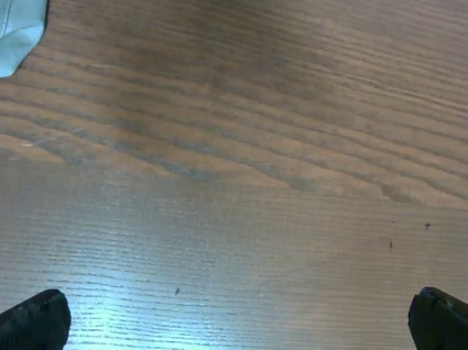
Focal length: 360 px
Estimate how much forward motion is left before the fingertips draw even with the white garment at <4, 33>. 164 millimeters.
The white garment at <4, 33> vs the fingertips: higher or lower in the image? Higher.
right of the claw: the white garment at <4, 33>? No.
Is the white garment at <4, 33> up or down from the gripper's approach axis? Up.
